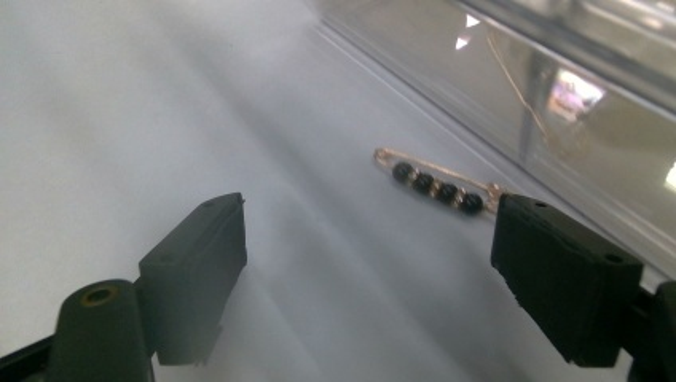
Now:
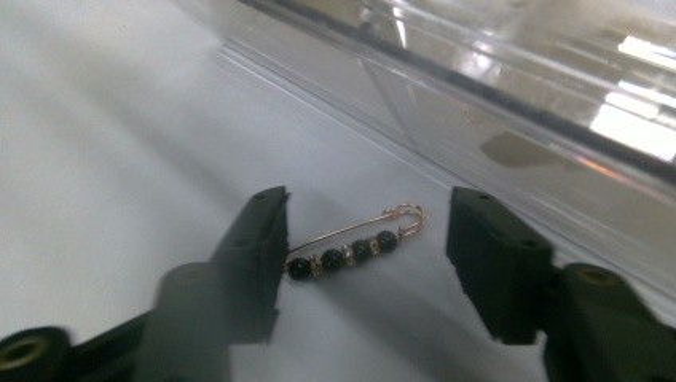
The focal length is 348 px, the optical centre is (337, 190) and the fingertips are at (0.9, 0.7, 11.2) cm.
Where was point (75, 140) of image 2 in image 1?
[170, 98]
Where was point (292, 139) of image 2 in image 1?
[383, 130]
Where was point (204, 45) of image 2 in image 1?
[302, 20]
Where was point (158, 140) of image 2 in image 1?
[246, 110]
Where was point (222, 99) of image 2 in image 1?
[314, 78]
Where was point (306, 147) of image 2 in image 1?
[396, 140]
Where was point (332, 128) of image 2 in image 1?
[427, 125]
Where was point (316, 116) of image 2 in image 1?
[411, 111]
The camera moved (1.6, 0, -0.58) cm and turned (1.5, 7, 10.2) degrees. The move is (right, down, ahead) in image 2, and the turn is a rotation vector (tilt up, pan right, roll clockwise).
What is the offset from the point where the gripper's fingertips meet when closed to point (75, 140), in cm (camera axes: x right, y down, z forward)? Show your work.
In image 1: (170, 98)
Lens distortion: small
Corrected for the turn = (170, 98) rotated by (-1.5, -7, -10.2) degrees = (101, 138)
Shift in x = 101 - 75 = 26 px
Pixels from centre = 101 - 337 = -236 px
Depth = (focal length · move right - pixels from centre · move ahead) / shift = (348 · 1.6 - (-236) · (-0.58)) / 26 = (556.8 - 136.88) / 26 = 419.92 / 26 = 16.2 cm
Right of the camera = (x - centre x) · depth / focal length = (75 - 337) · 16.2 / 348 = -12.2 cm
Down from the camera = (y - centre y) · depth / focal length = (140 - 190) · 16.2 / 348 = -2.3 cm
From the fingertips = (right, down, depth) - fingertips = (-12.2, -2.3, 16.2) - (0.9, 0.7, 11.2) = (-13.1, -3.0, 5.0) cm
If I closed now, would that point be between the fingertips? no
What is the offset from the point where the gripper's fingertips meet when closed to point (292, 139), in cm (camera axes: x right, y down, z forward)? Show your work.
In image 1: (383, 130)
Lens distortion: small
Corrected for the turn = (383, 130) rotated by (-1.5, -7, -10.2) degrees = (330, 136)
Shift in x = 330 - 292 = 38 px
Pixels from centre = 330 - 337 = -7 px
Depth = (focal length · move right - pixels from centre · move ahead) / shift = (348 · 1.6 - (-7) · (-0.58)) / 38 = (556.8 - 4.06) / 38 = 552.74 / 38 = 14.5 cm
Right of the camera = (x - centre x) · depth / focal length = (292 - 337) · 14.5 / 348 = -1.9 cm
Down from the camera = (y - centre y) · depth / focal length = (139 - 190) · 14.5 / 348 = -2.1 cm
From the fingertips = (right, down, depth) - fingertips = (-1.9, -2.1, 14.5) - (0.9, 0.7, 11.2) = (-2.8, -2.8, 3.3) cm
If I closed now, would that point be between the fingertips? no
